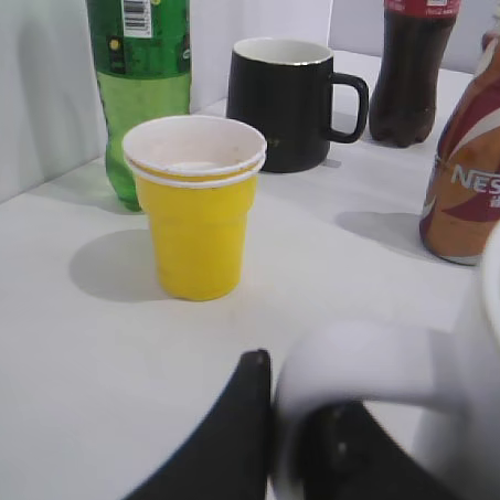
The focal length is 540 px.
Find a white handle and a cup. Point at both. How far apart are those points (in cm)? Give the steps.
White handle: pixel (351, 361), depth ≈ 8.9 cm
Cup: pixel (282, 77), depth ≈ 40.3 cm
Offset across the image ≈ 14.4 cm
Depth offset = 40.3 - 8.9 = 31.4 cm
Total distance = √(offset across the image² + depth offset²) = √(14.4² + 31.4²) = 34.5 cm
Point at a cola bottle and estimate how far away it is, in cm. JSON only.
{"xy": [419, 24], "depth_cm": 44.7}
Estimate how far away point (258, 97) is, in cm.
41.2
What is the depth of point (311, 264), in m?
0.336
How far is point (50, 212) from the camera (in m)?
0.369
